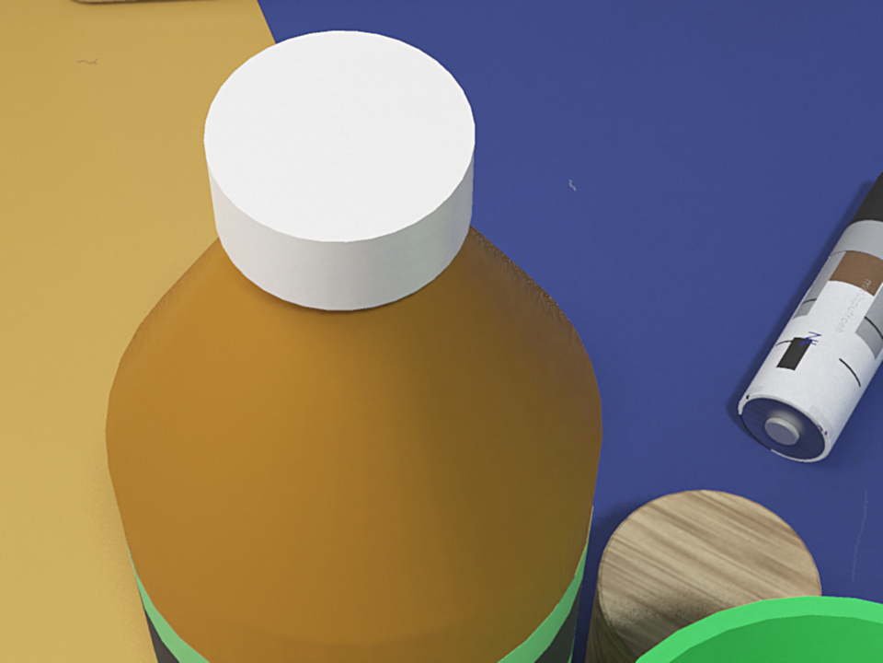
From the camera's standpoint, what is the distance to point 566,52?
1.625 feet

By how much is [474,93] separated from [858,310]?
0.112 meters

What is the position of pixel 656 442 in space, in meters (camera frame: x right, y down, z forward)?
(0.046, 0.024, 0.435)

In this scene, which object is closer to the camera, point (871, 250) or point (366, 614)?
point (366, 614)

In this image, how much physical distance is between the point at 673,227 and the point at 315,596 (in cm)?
22.9

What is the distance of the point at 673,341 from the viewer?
1.474ft

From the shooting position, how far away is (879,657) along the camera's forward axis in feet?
0.986

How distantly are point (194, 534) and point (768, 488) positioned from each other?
197mm

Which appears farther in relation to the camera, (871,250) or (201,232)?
(201,232)

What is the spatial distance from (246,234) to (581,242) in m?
0.245

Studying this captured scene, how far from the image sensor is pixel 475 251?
0.251m

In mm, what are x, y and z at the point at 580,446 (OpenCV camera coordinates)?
(18, 15, 269)

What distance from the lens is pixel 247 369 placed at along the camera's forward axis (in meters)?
0.244

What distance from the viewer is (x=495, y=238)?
46.4 cm

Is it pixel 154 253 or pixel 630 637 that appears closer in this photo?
pixel 630 637

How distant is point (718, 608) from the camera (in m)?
0.373

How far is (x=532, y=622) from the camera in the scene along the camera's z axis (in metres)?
0.278
